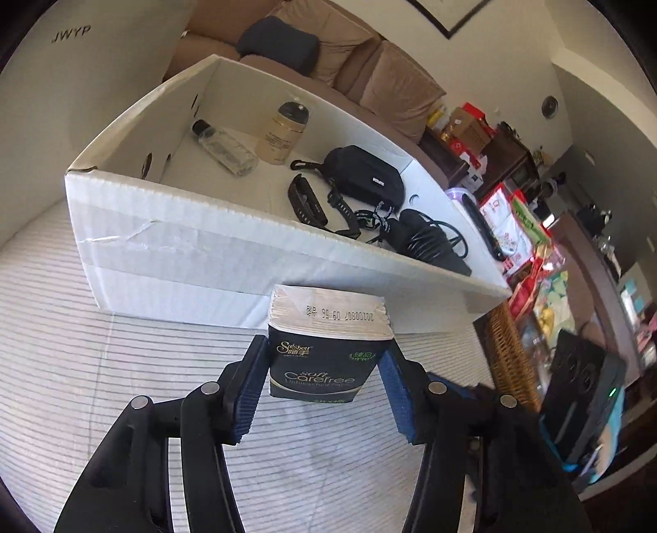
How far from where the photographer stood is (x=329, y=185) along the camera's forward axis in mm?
355

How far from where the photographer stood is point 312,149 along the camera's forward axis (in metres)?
0.373

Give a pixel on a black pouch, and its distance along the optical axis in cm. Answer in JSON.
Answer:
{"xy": [365, 176], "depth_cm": 36.2}

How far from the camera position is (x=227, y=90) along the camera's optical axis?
0.260 meters

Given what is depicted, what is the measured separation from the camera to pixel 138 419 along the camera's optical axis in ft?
0.170

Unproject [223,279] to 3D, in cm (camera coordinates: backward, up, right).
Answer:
(-10.6, -0.4, -4.4)

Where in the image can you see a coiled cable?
[427, 242]

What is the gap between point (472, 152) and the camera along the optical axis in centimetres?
177.8

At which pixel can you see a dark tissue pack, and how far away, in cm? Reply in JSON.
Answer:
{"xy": [328, 315], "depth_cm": 9.8}

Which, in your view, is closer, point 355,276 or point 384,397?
point 355,276

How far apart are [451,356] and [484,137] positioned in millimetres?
2302

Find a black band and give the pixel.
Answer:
(306, 201)

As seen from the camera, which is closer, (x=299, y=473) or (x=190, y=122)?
(x=299, y=473)

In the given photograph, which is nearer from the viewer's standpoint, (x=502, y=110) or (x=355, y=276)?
(x=355, y=276)

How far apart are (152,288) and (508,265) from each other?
57.3cm

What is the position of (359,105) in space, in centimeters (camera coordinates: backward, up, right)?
(-124.1, 97.7, 20.9)

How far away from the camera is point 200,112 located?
0.898 ft

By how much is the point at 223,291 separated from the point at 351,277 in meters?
0.062

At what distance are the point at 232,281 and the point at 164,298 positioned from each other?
0.043 metres

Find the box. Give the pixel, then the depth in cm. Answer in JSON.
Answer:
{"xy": [246, 262], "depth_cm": 9.7}

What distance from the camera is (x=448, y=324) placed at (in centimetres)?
26.1

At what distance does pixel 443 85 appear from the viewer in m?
1.435

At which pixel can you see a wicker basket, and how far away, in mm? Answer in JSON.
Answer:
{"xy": [509, 356], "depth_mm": 318}
